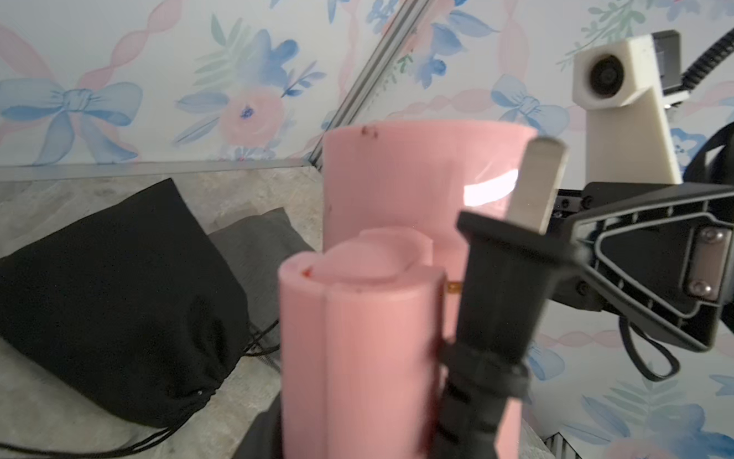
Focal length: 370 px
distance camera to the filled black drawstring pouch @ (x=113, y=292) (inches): 12.0
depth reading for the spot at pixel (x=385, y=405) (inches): 2.6
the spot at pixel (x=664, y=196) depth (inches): 5.9
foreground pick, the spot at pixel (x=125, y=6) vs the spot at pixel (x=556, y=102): spot at pixel (x=125, y=6)
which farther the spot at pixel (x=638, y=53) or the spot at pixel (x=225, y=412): spot at pixel (x=225, y=412)
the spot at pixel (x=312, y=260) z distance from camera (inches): 3.0
